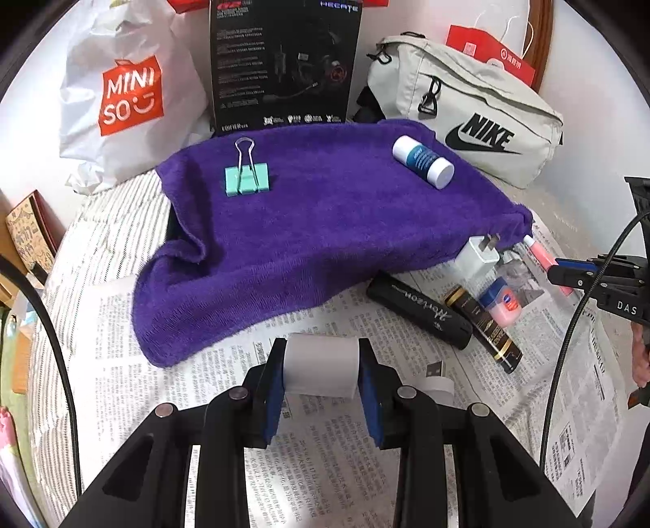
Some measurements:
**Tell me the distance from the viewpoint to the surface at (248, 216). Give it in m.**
Roughly 0.202m from the viewpoint.

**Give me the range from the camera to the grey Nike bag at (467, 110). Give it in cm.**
Depth: 26.0cm.

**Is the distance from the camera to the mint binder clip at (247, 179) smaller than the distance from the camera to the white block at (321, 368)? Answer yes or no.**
No.

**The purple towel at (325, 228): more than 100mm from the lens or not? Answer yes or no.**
Yes.

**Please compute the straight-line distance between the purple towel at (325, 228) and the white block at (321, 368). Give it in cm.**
roughly 12.9cm

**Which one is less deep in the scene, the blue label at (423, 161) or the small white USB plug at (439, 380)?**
The small white USB plug is in front.

